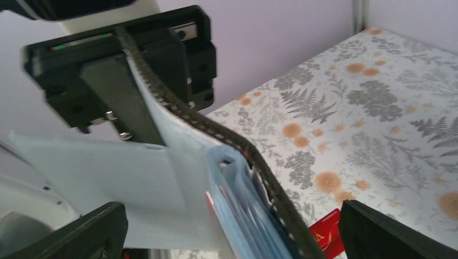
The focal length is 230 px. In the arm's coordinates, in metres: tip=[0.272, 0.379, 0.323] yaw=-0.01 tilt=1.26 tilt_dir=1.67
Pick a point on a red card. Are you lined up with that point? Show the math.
Red card: pixel (327, 235)
Going straight down, the gripper lands: below the image
Offset right in the image ≈ 0.041 m
Offset up in the image ≈ 0.098 m
Image right, in the arm's axes = (cos(yaw), sin(yaw)) = (cos(-0.01), sin(-0.01)) = (1.000, -0.010)
Image up, in the arm's axes = (-sin(yaw), cos(yaw)) = (0.010, 1.000)
Move = offset right * image right + offset up * image up = 0.041 * (1.000, -0.010) + 0.098 * (0.010, 1.000) = (0.042, 0.098) m
Target = tip + move = (0.272, 0.379) + (0.042, 0.098) = (0.314, 0.477) m
Distance to move = sqrt(0.042^2 + 0.098^2) = 0.107 m
Lined up (within 0.02 m)? 0.107 >= 0.02, so no
